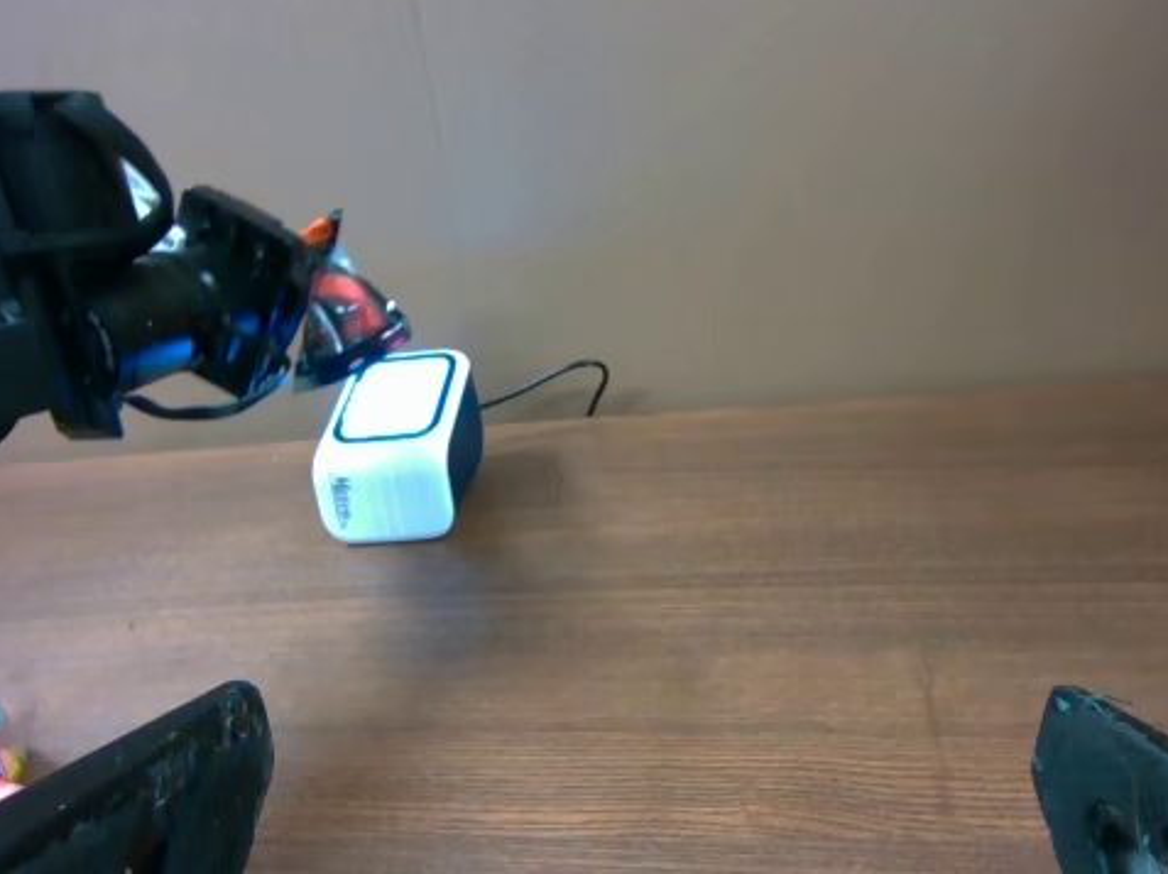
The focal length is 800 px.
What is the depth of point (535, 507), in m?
0.526
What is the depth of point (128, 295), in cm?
33.4
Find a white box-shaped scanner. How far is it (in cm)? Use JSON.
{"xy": [397, 459], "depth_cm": 48.7}
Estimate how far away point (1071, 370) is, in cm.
61.0
